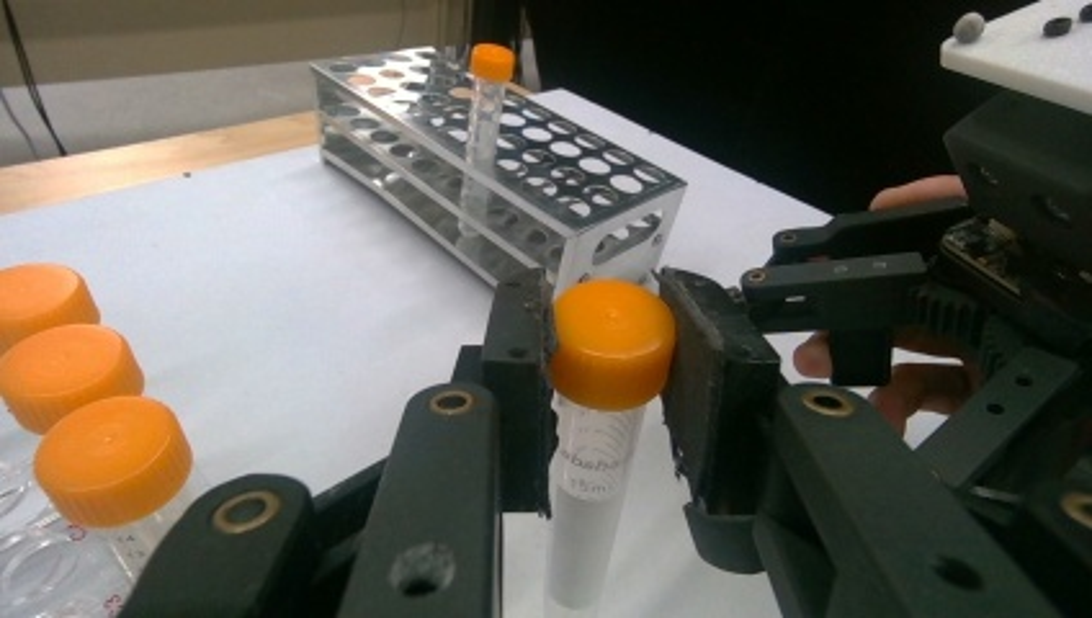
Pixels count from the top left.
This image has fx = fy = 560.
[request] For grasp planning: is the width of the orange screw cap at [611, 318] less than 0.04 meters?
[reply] yes
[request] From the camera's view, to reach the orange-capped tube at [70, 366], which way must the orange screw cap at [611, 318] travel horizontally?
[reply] left
